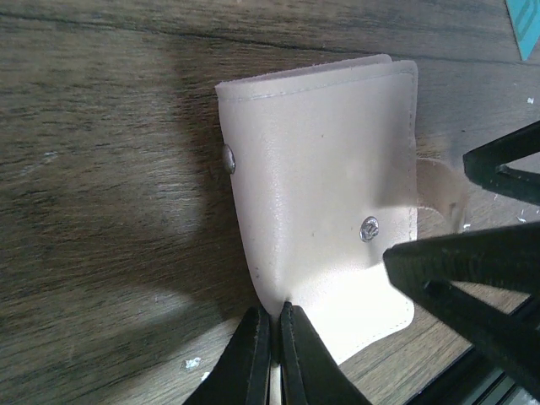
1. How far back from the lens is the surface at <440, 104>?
5.6 in
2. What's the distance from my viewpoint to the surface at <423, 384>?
7.6 in
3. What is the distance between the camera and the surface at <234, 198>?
3.5 in
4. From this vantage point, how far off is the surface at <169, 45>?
3.0 in
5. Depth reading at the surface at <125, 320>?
3.3 in
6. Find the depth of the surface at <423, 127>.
5.5 in
